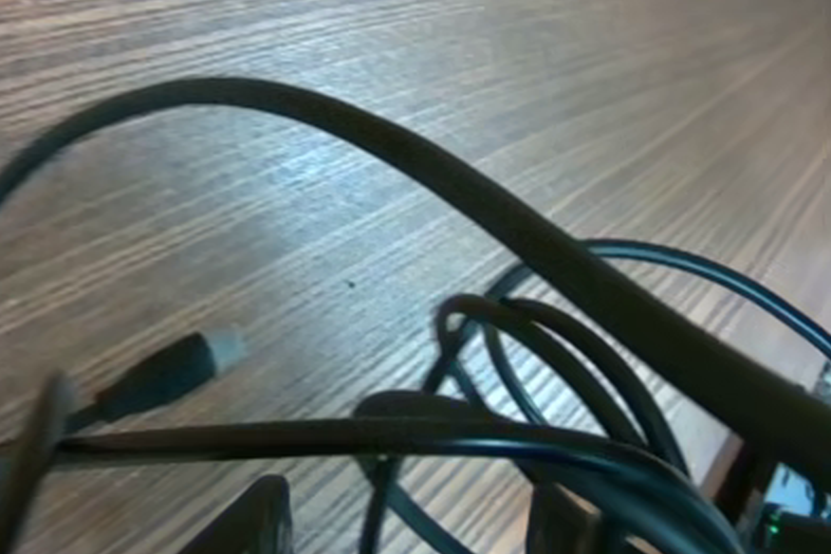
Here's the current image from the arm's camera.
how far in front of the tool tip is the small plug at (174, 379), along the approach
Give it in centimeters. 7.4 centimetres
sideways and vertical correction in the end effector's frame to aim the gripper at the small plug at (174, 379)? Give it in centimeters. 6.1 centimetres to the left, 3.0 centimetres down
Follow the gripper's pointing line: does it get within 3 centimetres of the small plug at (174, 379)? No
